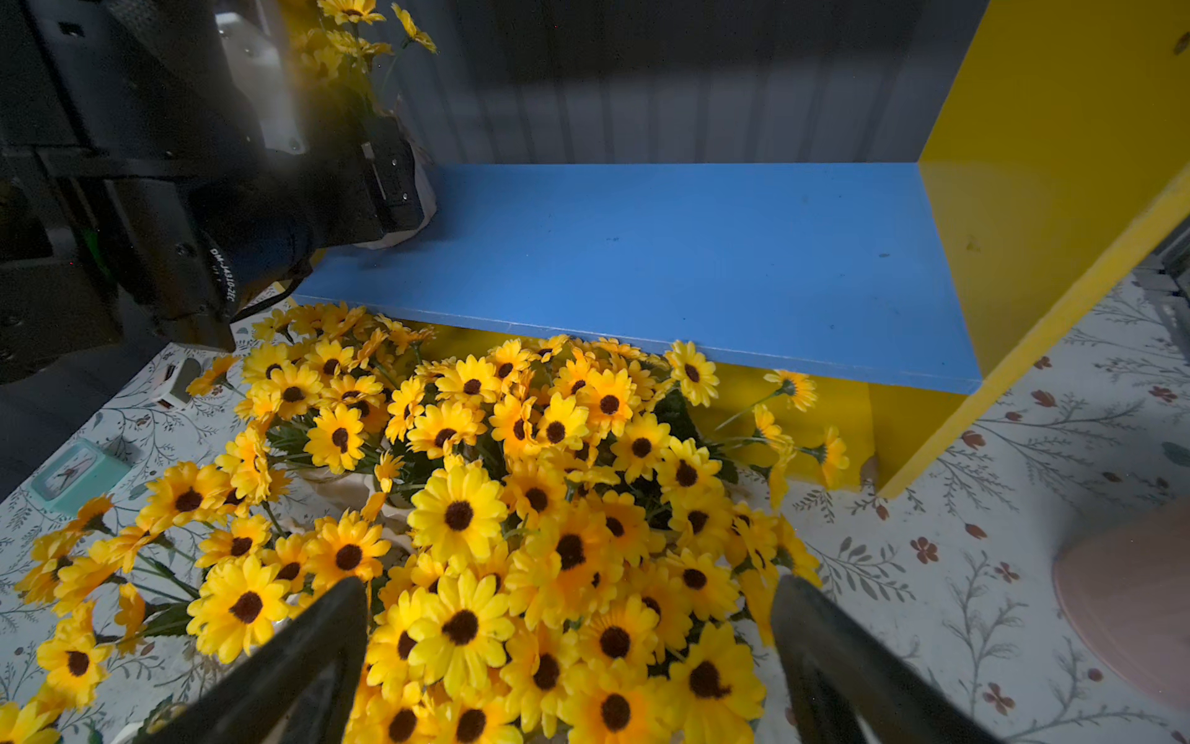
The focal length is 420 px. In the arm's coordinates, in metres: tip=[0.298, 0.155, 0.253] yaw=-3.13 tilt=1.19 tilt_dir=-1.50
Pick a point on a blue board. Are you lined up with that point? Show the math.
Blue board: at (783, 265)
Spot straight below the gripper: (611, 661)
Error right in the picture ≈ 0.129 m
Error up in the picture ≈ 0.216 m
Picture right, in the arm's axes = (cos(yaw), sin(yaw)) = (cos(-3.13), sin(-3.13)) = (-1.000, -0.012)
Picture up, in the arm's axes = (-sin(yaw), cos(yaw)) = (0.012, -1.000)
Move = error right × picture right + error up × picture up = 0.129 × (-1.000, -0.012) + 0.216 × (0.012, -1.000) = (-0.126, -0.218) m
New position = tip + move = (0.298, 0.155) + (-0.126, -0.218) = (0.172, -0.063) m
Distance to move = √((-0.126)² + (-0.218)²) = 0.252 m
Lined up (within 0.02 m)? 0.252 ≥ 0.02, so no
